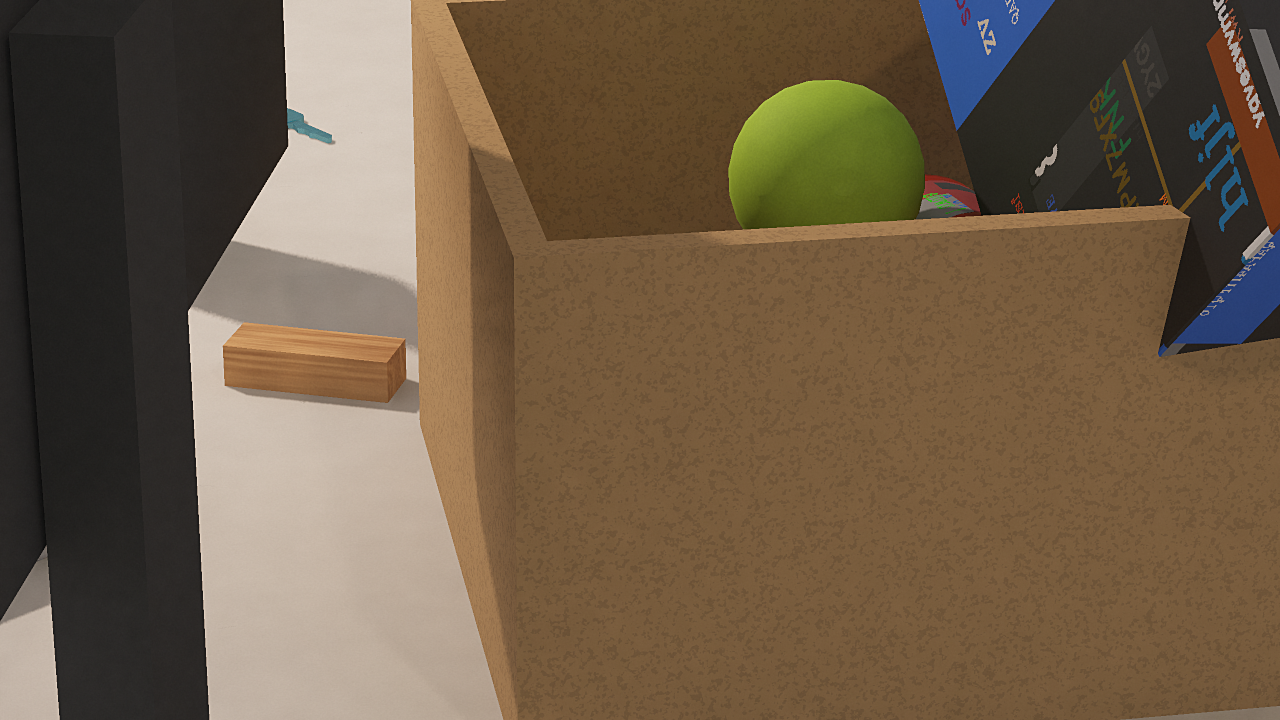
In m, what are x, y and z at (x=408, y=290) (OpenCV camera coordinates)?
(-0.097, -0.029, 1.334)

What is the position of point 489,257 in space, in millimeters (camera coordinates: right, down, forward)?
(-46, -31, 964)

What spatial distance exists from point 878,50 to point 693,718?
304mm

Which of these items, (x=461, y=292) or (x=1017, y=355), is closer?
(x=1017, y=355)

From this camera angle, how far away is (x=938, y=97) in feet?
3.883

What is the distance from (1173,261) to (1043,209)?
82 millimetres

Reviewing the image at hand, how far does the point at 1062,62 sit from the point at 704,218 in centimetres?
21.2

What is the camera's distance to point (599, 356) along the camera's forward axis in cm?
92.6

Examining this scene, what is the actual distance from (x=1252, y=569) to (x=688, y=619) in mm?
180

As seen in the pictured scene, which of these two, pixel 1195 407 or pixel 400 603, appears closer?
pixel 1195 407

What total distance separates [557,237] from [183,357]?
1.220 feet

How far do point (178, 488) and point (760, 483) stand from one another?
0.203 meters

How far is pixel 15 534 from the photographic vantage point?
76.8 centimetres

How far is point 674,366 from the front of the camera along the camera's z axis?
931 millimetres

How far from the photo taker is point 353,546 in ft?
3.661

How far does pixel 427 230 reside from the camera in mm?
1138

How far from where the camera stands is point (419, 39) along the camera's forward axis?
1.123 meters

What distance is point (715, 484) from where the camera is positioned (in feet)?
3.114

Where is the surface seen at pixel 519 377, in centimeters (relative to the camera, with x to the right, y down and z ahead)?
(-3.5, 0.5, 92.4)

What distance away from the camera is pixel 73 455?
0.780 metres
